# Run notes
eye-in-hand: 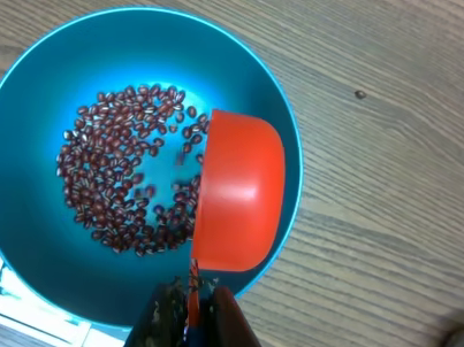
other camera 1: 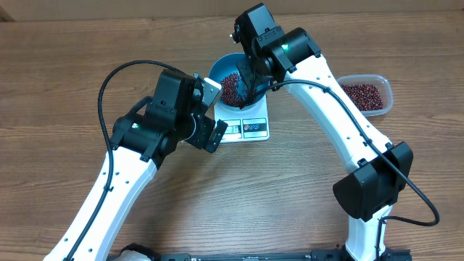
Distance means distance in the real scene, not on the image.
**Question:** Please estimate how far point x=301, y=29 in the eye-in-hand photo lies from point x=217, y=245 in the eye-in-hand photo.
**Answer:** They're about 24.6 cm apart.

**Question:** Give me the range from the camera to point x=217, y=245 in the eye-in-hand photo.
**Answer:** The depth is 12.1 cm.

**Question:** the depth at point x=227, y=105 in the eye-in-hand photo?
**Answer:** It's 24.5 cm away.

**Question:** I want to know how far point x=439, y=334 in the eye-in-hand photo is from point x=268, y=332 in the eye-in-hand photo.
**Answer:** Around 14.5 cm, point to point.

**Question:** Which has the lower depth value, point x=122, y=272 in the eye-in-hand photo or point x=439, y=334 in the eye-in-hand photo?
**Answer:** Point x=122, y=272 in the eye-in-hand photo is nearer.

